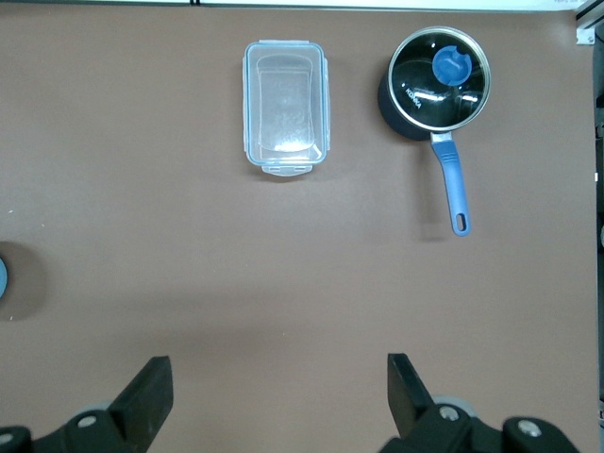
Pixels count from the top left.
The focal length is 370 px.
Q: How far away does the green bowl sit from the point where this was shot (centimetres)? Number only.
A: no green bowl in view
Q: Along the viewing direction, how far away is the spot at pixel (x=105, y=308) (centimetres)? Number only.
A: 64.0
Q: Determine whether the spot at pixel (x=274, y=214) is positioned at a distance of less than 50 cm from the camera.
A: no
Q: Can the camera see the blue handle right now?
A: yes
